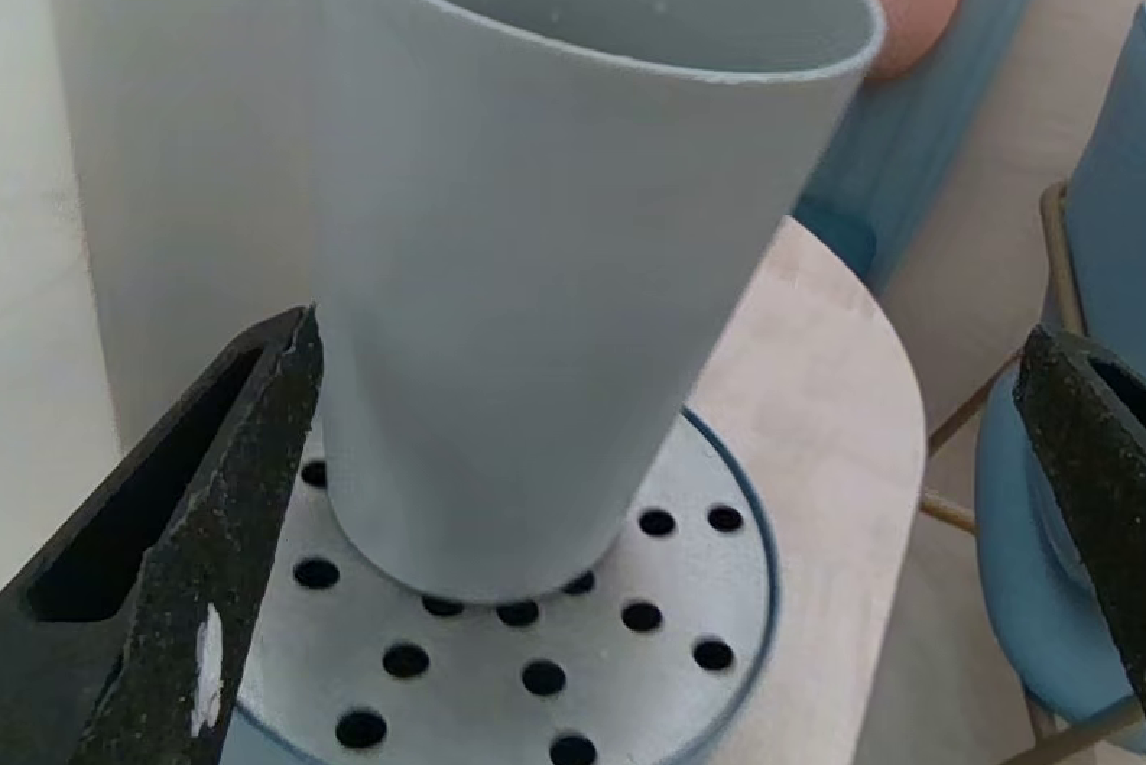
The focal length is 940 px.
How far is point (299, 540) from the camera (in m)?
0.175
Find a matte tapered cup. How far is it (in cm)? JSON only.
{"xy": [480, 187], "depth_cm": 10.8}
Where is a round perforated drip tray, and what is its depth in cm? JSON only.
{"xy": [493, 707], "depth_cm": 15.9}
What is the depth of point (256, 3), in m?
0.146
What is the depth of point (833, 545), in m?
0.270
